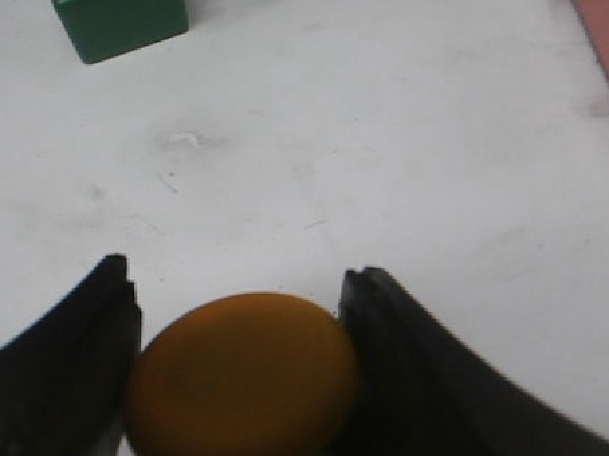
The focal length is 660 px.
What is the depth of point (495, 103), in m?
0.285
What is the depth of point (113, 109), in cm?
28.1
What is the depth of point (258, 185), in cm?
27.2
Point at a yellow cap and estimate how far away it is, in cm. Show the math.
Pixel: (243, 388)
Endpoints: (126, 430), (354, 354)
Span in the image = sqrt((354 - 126)**2 + (430 - 354)**2) = 240 px
Real span ~ 3.7 cm
Distance from the camera = focal length * real span / span in the image = 660 * 3.7 / 240 = 10.2 cm
